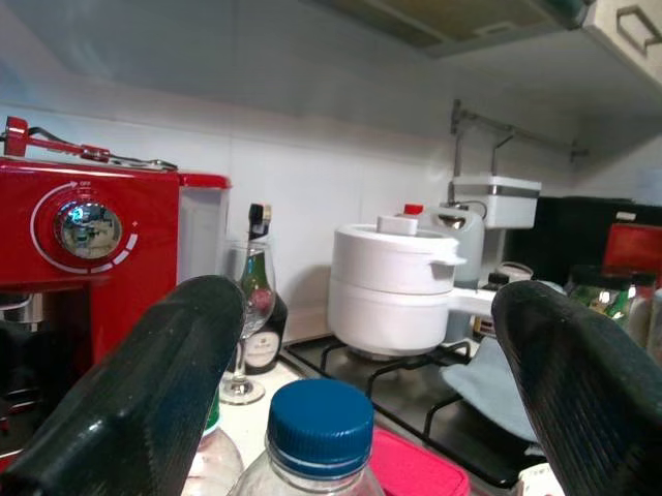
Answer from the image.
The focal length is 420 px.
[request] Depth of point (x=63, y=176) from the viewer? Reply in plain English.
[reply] The picture puts point (x=63, y=176) at a depth of 12.3 inches.
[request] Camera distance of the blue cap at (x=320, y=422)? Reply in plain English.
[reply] The blue cap at (x=320, y=422) is at a depth of 4.6 inches.
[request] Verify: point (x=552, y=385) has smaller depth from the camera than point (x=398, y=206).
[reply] yes
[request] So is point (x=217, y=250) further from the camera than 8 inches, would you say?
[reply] yes
